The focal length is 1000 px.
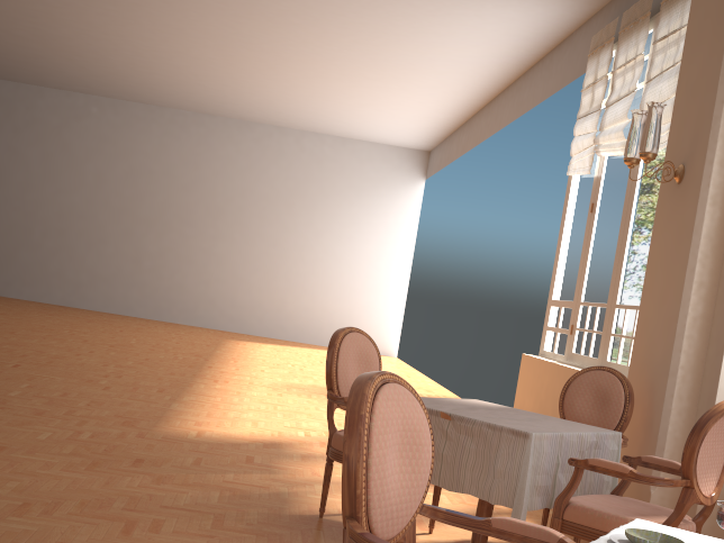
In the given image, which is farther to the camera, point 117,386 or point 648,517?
point 117,386

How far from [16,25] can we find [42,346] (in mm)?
5353

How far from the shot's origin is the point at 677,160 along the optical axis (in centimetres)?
521

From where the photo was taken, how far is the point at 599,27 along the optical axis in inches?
363

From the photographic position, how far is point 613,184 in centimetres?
778

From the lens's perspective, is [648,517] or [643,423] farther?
[643,423]

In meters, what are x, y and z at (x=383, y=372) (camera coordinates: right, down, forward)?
(0.05, 0.23, 2.29)

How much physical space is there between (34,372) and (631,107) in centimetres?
531

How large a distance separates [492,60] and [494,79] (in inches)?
37.0

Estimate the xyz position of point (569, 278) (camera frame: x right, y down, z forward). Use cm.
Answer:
(175, 6, 851)

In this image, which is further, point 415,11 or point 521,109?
point 521,109

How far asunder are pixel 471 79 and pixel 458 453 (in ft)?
30.9

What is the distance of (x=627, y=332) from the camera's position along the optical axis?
6.92m

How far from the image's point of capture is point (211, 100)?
17.3 m

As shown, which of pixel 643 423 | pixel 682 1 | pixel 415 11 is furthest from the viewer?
pixel 415 11

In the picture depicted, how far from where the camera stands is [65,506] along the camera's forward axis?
419 cm

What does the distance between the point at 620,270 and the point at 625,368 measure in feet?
2.65

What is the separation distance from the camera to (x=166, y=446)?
19.6 ft

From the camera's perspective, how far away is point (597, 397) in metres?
5.02

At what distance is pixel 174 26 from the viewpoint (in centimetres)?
1240

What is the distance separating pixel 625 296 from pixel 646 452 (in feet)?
7.61

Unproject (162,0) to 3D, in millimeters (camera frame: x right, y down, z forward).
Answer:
(-2240, -3031, 11278)

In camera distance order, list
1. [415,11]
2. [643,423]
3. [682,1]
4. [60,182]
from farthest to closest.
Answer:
[60,182]
[415,11]
[682,1]
[643,423]
